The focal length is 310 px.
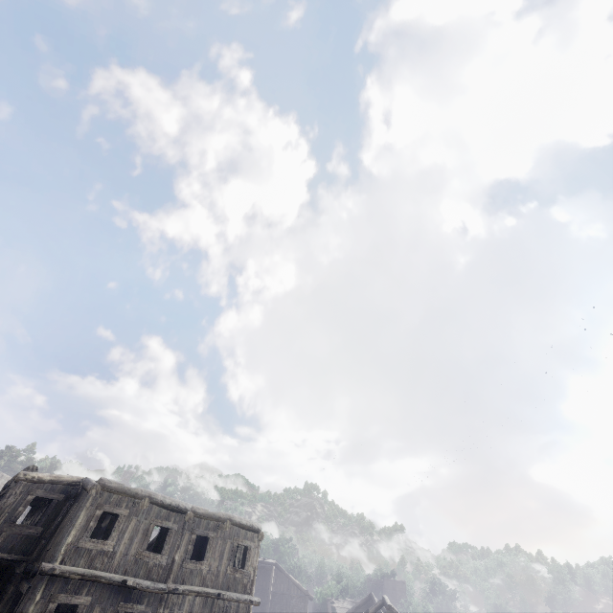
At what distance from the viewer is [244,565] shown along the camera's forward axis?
1541 cm

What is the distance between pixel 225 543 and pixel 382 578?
70.5 metres

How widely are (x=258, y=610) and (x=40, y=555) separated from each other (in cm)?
4109

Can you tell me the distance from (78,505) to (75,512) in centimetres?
52

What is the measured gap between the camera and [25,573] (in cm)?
1160

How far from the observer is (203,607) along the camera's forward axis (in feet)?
44.1

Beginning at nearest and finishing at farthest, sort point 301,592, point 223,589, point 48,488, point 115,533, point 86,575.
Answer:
point 86,575
point 115,533
point 48,488
point 223,589
point 301,592

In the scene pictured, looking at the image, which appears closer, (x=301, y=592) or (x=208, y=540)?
(x=208, y=540)

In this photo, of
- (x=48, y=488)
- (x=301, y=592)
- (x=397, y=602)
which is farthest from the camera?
(x=397, y=602)

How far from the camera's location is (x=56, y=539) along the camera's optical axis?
11.7 metres

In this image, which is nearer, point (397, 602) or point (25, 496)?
point (25, 496)

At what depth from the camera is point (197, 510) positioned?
592 inches

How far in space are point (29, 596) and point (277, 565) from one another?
42607 mm

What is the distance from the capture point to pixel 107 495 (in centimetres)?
1296

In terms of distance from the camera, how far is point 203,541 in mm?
16422

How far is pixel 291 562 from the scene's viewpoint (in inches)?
2206

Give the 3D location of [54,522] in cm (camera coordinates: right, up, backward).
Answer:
(-1064, -911, -1292)

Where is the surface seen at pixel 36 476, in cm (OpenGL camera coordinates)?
(-1167, -736, -1327)

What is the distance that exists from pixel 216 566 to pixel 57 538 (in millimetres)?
6888

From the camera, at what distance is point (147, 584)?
12406mm

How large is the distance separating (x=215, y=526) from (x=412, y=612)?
5564 cm

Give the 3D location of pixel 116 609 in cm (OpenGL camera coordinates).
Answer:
(-717, -1144, -1156)

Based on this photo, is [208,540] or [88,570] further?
[208,540]
